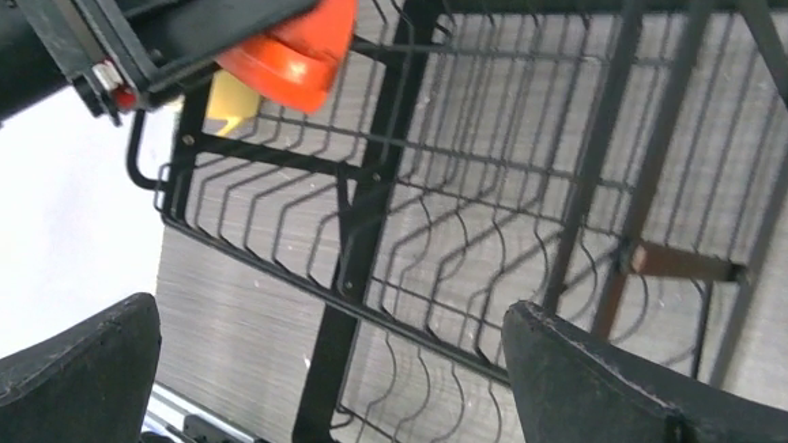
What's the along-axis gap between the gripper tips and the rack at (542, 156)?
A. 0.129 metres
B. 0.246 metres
B.

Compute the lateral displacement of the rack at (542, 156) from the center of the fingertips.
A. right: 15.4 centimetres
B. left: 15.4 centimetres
A.

